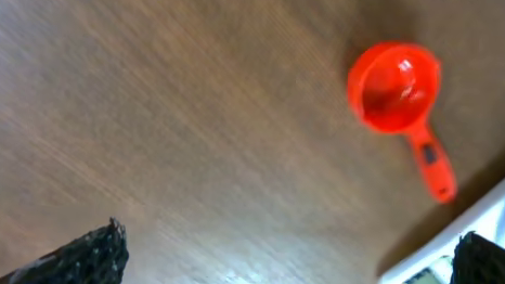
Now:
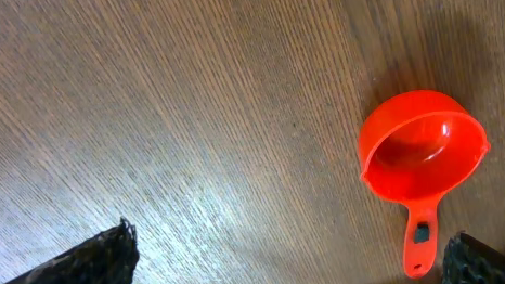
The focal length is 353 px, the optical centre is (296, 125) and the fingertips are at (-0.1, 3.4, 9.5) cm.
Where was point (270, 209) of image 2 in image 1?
[310, 186]
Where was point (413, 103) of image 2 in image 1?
[369, 55]
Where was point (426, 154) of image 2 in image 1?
[401, 92]
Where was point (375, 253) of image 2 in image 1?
[406, 192]
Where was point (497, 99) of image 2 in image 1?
[433, 35]
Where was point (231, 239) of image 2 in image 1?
[290, 223]
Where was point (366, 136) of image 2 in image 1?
[350, 94]
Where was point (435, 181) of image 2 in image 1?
[416, 107]
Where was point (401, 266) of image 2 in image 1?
[431, 195]
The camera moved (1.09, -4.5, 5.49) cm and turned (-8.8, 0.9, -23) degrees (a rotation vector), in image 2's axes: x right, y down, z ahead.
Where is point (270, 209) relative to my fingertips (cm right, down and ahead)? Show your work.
Same point in image 1: (310, 186)
Lens distortion: small
Without the rotation = (310, 186) rotated by (8.8, -0.9, 23) degrees = (290, 132)
Parallax in y = 132 − 209 = -77 px
Pixels from centre = 132 − 125 = 7 px
Depth = (focal length × move down − pixels from centre × move ahead) ÷ parallax = (353 × (-4.5) − 7 × 5.49) ÷ (-77) = (-1588.5 − 38.43) ÷ (-77) = -1626.93 ÷ (-77) = 21.1 cm
Right of the camera = (x − centre x) × depth ÷ focal length = (270 − 296) × 21.1 ÷ 353 = -1.6 cm
Down from the camera = (y − centre y) × depth ÷ focal length = (209 − 125) × 21.1 ÷ 353 = 5.0 cm
Offset = (right, down, depth) − fingertips = (-1.6, 5.0, 21.1) − (-0.1, 3.4, 9.5) = (-1.5, 1.6, 11.6) cm
If I closed now, would that point be between the fingertips? no
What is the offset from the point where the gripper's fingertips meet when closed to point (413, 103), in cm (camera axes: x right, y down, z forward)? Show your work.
Same point in image 1: (369, 55)
Lens distortion: small
Without the rotation = (369, 55) rotated by (8.8, -0.9, 23) degrees = (399, 33)
Parallax in y = 33 − 103 = -70 px
Pixels from centre = 33 − 125 = -92 px
Depth = (focal length × move down − pixels from centre × move ahead) ÷ parallax = (353 × (-4.5) − (-92) × 5.49) ÷ (-70) = (-1588.5 − (-505.08)) ÷ (-70) = -1083.42 ÷ (-70) = 15.5 cm
Right of the camera = (x − centre x) × depth ÷ focal length = (413 − 296) × 15.5 ÷ 353 = 5.1 cm
Down from the camera = (y − centre y) × depth ÷ focal length = (103 − 125) × 15.5 ÷ 353 = -1.0 cm
Offset = (right, down, depth) − fingertips = (5.1, -1.0, 15.5) − (-0.1, 3.4, 9.5) = (5.2, -4.4, 6.0) cm
If I closed now, would that point be between the fingertips? no
